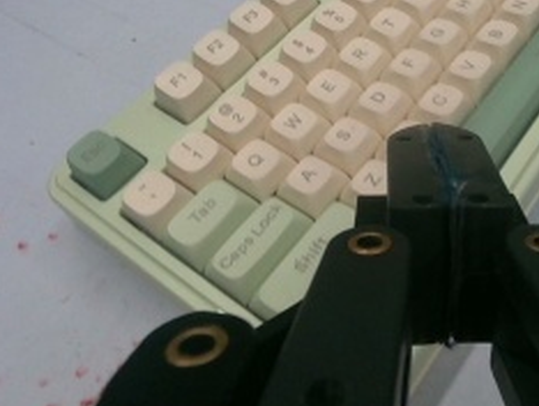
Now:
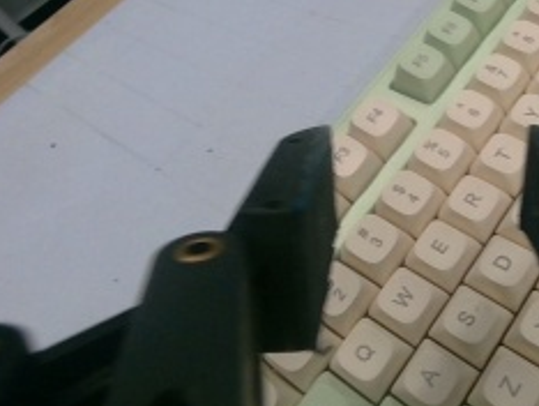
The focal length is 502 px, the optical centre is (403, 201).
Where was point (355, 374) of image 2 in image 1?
[245, 175]
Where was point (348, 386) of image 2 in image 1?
[240, 189]
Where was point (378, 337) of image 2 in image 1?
[268, 150]
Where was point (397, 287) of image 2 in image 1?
[288, 113]
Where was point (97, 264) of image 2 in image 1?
[14, 130]
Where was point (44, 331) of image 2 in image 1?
out of view
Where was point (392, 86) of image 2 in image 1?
out of view
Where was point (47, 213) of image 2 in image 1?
out of view
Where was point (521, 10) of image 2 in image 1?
out of view
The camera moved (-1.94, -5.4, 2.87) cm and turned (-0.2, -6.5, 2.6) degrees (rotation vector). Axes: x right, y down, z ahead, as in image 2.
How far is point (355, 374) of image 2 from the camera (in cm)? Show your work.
Same point in image 1: (245, 175)
Lens distortion: small
Without the rotation = (245, 175) rotated by (0.2, 6.5, -2.6) degrees = (305, 180)
Disparity in y = 180 - 374 = -194 px
Pixels from centre = 180 - 201 = -21 px
Depth = (focal length * move down - pixels from centre * move ahead) / disparity = (502 * (-5.4) - (-21) * 2.87) / (-194) = (-2710.8 - (-60.27)) / (-194) = -2650.53 / (-194) = 13.7 cm
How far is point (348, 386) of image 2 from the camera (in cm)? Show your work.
Same point in image 1: (240, 189)
Lens distortion: small
Without the rotation = (240, 189) rotated by (0.2, 6.5, -2.6) degrees = (301, 194)
Disparity in y = 194 - 386 = -192 px
Pixels from centre = 194 - 201 = -7 px
Depth = (focal length * move down - pixels from centre * move ahead) / disparity = (502 * (-5.4) - (-7) * 2.87) / (-192) = (-2710.8 - (-20.09)) / (-192) = -2690.71 / (-192) = 14.0 cm
